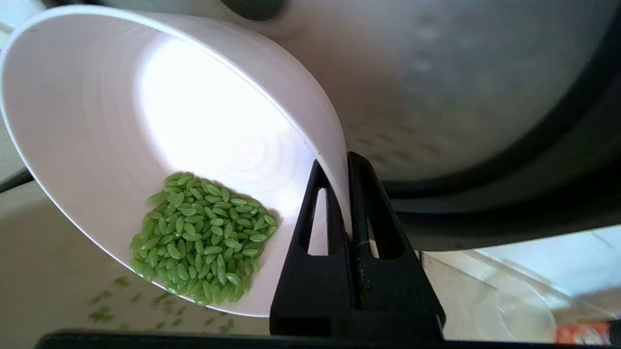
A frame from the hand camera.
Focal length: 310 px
**Question:** What distance separates the spot at column 134, row 235 from the camera? Roughly is fine.
**Answer:** Somewhere near 143 mm.

**Question:** What distance separates the spot at column 151, row 257 from the camera? Roughly is fine.
**Answer:** Somewhere near 138 mm.

**Question:** What distance separates the spot at column 141, row 170 from the camera? Roughly is fine.
**Answer:** Somewhere near 147 mm.

**Question:** What distance separates the spot at column 250, row 236 from the camera? Roughly is fine.
**Answer:** Somewhere near 153 mm.

**Question:** What distance separates the spot at column 88, row 154 from the camera? Roughly is fine.
**Answer:** Somewhere near 127 mm.

**Question:** What distance separates the spot at column 95, row 306 from the camera? Roughly is fine.
**Answer:** Somewhere near 250 mm.

